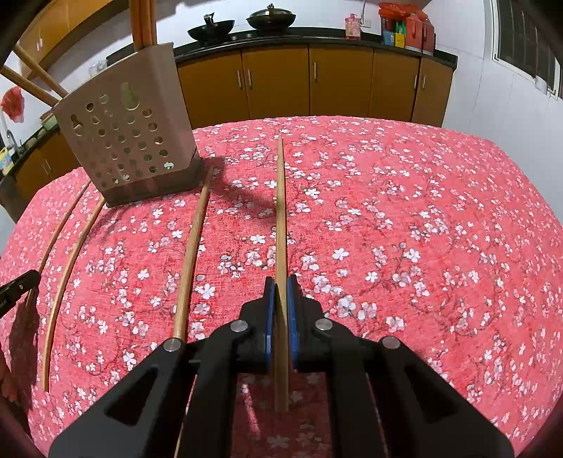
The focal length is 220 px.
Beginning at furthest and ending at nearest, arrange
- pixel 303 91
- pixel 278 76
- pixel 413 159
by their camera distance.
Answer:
pixel 303 91 → pixel 278 76 → pixel 413 159

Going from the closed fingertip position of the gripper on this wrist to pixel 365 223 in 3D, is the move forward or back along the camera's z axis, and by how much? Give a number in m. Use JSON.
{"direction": "forward", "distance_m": 0.030}

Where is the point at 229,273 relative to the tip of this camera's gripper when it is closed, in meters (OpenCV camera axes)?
(-0.035, -0.007, 0.009)

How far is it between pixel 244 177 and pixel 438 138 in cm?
32.6

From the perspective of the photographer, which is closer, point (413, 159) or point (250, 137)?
point (413, 159)

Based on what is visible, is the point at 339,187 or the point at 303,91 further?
the point at 303,91

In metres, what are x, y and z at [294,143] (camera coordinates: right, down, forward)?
(0.016, -0.102, 0.245)

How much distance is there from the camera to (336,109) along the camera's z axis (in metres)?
1.220

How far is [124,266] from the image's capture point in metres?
0.144

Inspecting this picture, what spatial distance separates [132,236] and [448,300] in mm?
258

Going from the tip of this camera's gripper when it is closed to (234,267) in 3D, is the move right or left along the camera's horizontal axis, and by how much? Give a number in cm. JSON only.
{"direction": "left", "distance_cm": 3.2}

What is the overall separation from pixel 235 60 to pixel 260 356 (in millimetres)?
1313

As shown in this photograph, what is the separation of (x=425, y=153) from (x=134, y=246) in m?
0.350

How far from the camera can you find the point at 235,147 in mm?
247

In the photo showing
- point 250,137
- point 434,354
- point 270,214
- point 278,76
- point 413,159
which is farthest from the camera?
point 278,76

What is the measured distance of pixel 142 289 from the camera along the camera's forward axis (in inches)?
5.15

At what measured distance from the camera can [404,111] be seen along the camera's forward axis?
1.215 m

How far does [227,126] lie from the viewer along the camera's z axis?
29.2cm

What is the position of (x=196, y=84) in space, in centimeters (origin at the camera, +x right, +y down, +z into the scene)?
(-48.5, -82.7, 97.9)

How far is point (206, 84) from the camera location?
990 millimetres

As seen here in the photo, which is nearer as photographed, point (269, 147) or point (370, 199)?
point (370, 199)

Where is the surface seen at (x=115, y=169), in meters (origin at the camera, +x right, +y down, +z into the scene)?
(-0.167, -0.060, 0.165)

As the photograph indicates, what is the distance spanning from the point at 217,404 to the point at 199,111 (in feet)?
4.591

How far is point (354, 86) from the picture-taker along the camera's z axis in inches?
43.00

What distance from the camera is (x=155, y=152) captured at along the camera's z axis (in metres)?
0.164

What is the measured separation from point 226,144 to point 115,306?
0.220 metres

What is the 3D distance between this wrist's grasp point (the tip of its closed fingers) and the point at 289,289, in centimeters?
2.9
